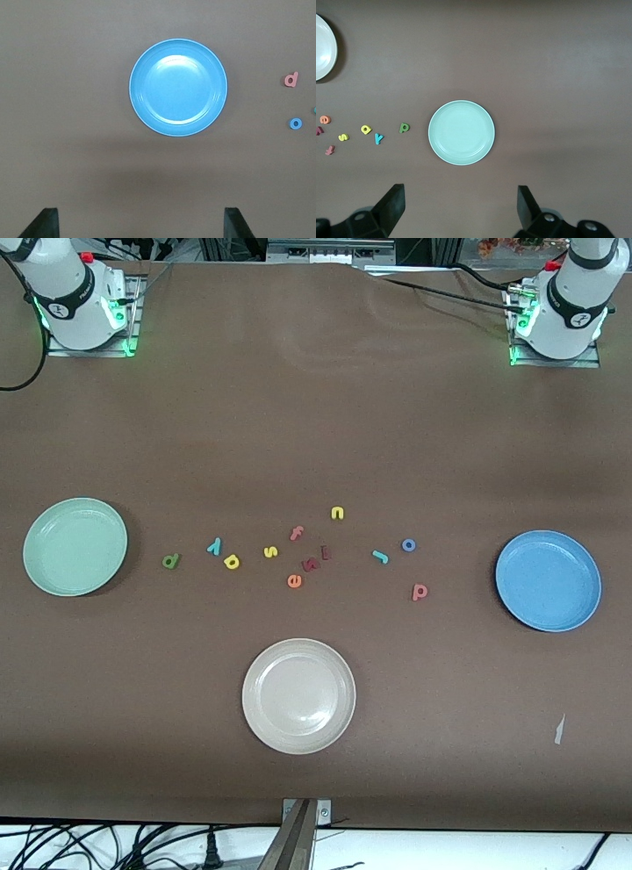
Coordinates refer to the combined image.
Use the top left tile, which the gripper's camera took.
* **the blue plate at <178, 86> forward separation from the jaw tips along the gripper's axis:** 0.427 m
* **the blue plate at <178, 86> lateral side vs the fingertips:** Right
